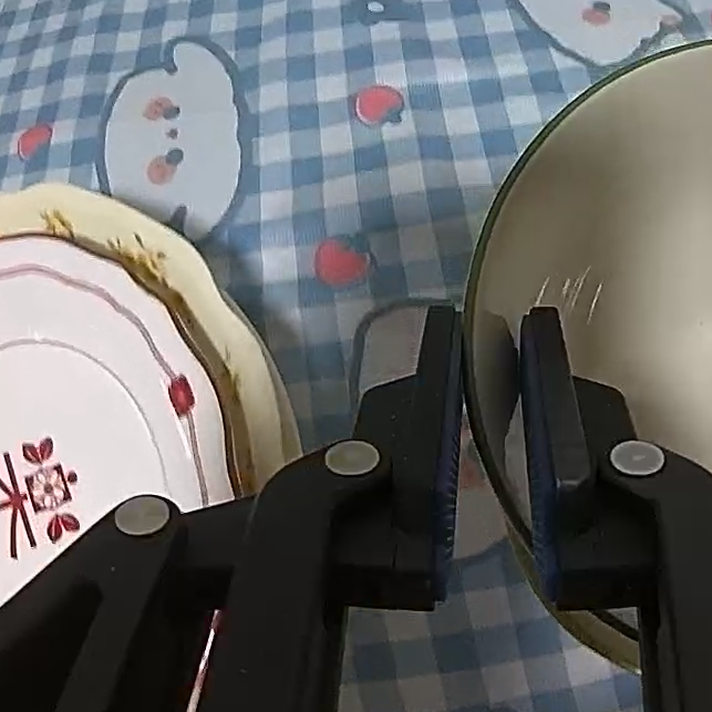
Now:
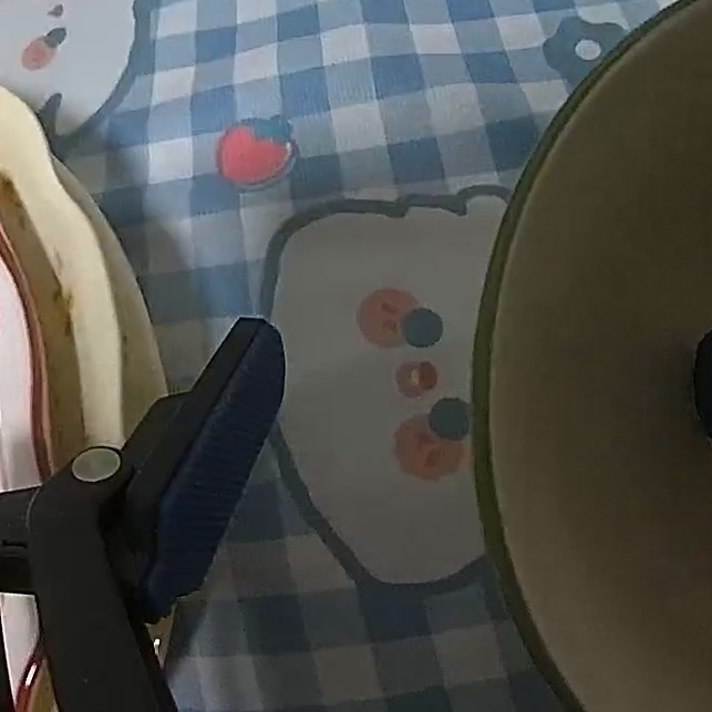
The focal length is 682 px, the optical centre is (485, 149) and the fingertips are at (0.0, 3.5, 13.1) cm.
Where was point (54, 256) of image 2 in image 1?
[222, 349]
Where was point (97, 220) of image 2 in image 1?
[246, 321]
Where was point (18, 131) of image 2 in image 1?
[185, 261]
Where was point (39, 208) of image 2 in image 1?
[206, 316]
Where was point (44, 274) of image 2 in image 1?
[215, 361]
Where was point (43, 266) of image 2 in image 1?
[214, 355]
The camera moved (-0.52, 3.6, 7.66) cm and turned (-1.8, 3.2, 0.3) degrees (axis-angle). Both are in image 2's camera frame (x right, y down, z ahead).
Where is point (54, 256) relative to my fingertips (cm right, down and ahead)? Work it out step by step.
Same point in image 1: (222, 349)
Lens distortion: too large to triangulate
Estimated depth ~ 11.5 cm
Right of the camera ~ -8.6 cm
Down from the camera ~ 2.1 cm
From the fingertips = (right, down, depth) - fingertips = (-8.6, 2.1, 11.5) - (0.0, 3.5, 13.1) = (-8.6, -1.4, -1.6) cm
Between the fingers? no
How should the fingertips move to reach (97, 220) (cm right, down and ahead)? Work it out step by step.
Same point in image 1: (246, 321)
Lens distortion: too large to triangulate
Estimated depth ~ 13.1 cm
Right of the camera ~ -8.5 cm
Down from the camera ~ 1.6 cm
From the fingertips = (right, down, depth) - fingertips = (-8.5, 1.6, 13.1) - (0.0, 3.5, 13.1) = (-8.5, -1.9, 0.0) cm
Between the fingers? no
